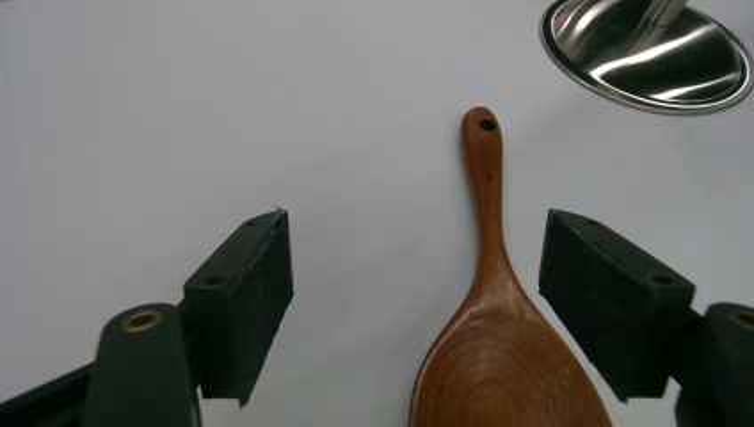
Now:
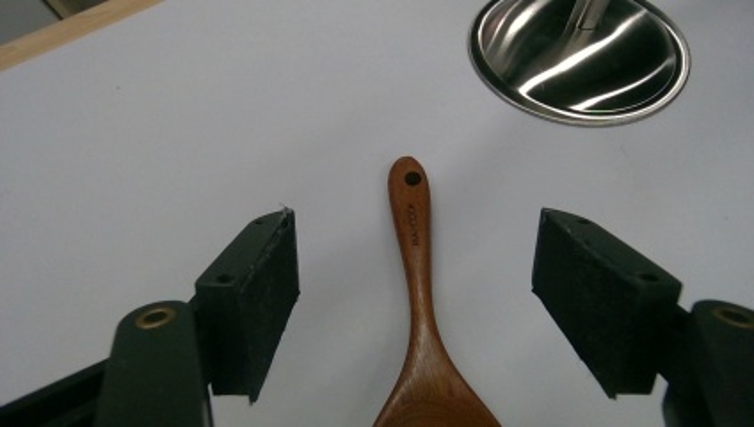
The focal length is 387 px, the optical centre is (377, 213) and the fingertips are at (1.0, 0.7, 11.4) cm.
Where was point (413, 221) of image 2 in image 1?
[487, 160]
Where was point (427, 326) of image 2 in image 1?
[499, 251]
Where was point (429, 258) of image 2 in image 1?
[500, 196]
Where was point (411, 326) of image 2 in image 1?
[481, 251]
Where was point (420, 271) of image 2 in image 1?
[493, 204]
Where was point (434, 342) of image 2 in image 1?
[505, 267]
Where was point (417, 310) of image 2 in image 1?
[489, 236]
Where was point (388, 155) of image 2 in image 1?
[460, 106]
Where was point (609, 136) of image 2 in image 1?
[678, 124]
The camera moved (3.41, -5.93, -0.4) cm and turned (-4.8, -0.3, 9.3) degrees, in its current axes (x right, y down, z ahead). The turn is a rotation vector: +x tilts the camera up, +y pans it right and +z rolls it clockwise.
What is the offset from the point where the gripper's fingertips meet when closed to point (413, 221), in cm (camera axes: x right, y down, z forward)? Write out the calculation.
In image 1: (487, 160)
Lens distortion: small
Corrected for the turn = (487, 160) rotated by (4.8, 0.3, -9.3) degrees = (478, 109)
Disparity in y = 109 - 221 = -112 px
Pixels from centre = 109 - 213 = -104 px
Depth = (focal length × move down - pixels from centre × move ahead) / disparity = (387 × (-5.93) - (-104) × (-0.4)) / (-112) = (-2294.91 - 41.6) / (-112) = -2336.51 / (-112) = 20.9 cm
Right of the camera = (x - centre x) × depth / focal length = (413 - 377) × 20.9 / 387 = 1.9 cm
Down from the camera = (y - centre y) × depth / focal length = (221 - 213) × 20.9 / 387 = 0.4 cm
From the fingertips = (right, down, depth) - fingertips = (1.9, 0.4, 20.9) - (1.0, 0.7, 11.4) = (0.9, -0.3, 9.5) cm
Is that point where the fingertips would close? no
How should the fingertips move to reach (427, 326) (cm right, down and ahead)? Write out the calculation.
In image 1: (499, 251)
Lens distortion: small
Corrected for the turn = (499, 251) rotated by (4.8, 0.3, -9.3) degrees = (503, 198)
Disparity in y = 198 - 326 = -128 px
Pixels from centre = 198 - 213 = -15 px
Depth = (focal length × move down - pixels from centre × move ahead) / disparity = (387 × (-5.93) - (-15) × (-0.4)) / (-128) = (-2294.91 - 6) / (-128) = -2300.91 / (-128) = 18.0 cm
Right of the camera = (x - centre x) × depth / focal length = (427 - 377) × 18.0 / 387 = 2.3 cm
Down from the camera = (y - centre y) × depth / focal length = (326 - 213) × 18.0 / 387 = 5.3 cm
From the fingertips = (right, down, depth) - fingertips = (2.3, 5.3, 18.0) - (1.0, 0.7, 11.4) = (1.3, 4.6, 6.6) cm
Is that point where the fingertips would close? no
